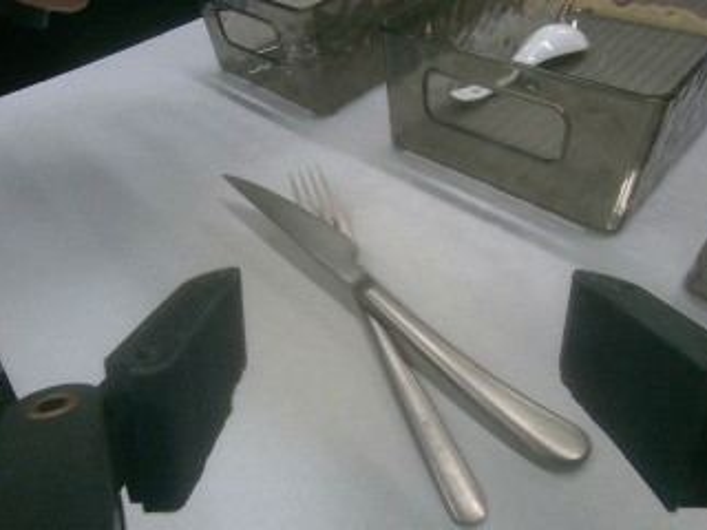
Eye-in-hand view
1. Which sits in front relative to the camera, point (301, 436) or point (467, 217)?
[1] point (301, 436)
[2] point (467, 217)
[1]
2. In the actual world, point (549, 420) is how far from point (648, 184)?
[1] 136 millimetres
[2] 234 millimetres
[1]
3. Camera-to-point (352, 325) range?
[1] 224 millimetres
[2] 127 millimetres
[1]
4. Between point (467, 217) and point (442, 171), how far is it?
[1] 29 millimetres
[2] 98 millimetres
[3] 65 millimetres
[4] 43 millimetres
[4]
